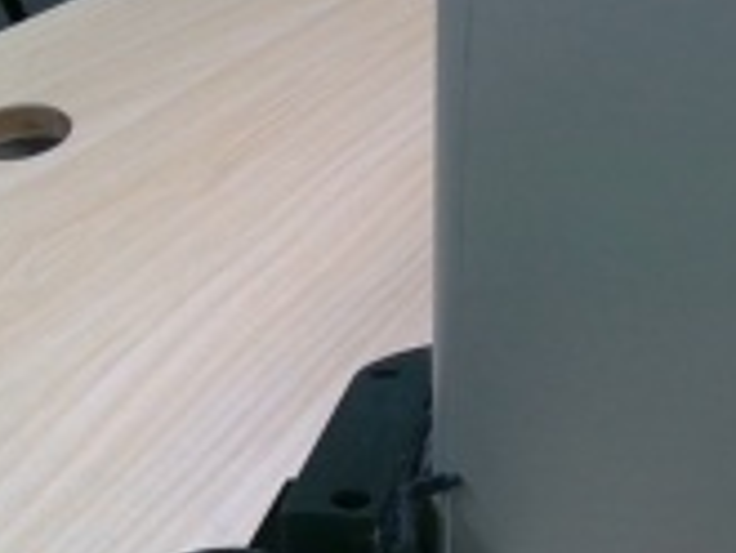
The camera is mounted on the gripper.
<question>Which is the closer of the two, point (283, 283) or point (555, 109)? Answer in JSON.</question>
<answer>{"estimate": "point (555, 109)"}</answer>
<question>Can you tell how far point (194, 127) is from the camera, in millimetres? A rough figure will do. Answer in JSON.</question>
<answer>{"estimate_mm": 503}</answer>
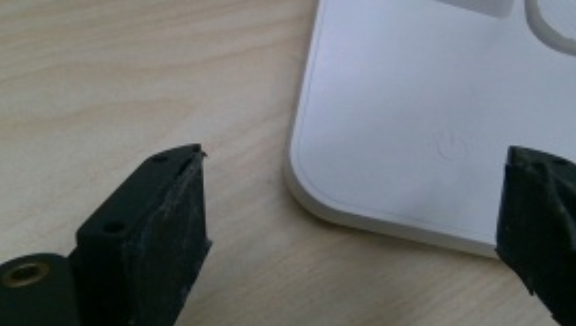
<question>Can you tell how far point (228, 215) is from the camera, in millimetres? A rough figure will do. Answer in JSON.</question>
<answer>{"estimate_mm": 120}</answer>
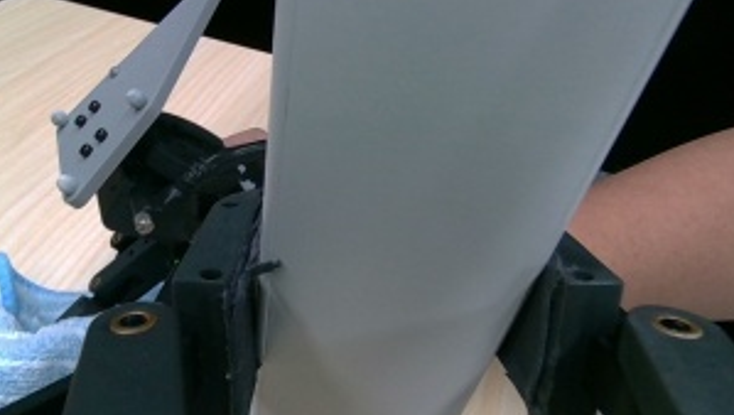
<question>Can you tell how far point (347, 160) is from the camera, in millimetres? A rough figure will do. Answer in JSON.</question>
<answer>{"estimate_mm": 70}</answer>
